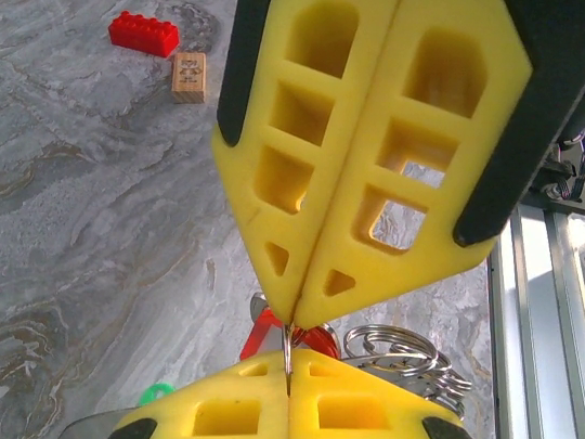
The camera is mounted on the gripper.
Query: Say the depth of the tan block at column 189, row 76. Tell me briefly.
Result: About 39.7 centimeters.
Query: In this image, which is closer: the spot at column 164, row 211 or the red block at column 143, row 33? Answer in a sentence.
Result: I'd say the spot at column 164, row 211.
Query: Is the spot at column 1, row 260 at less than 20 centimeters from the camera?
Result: No.
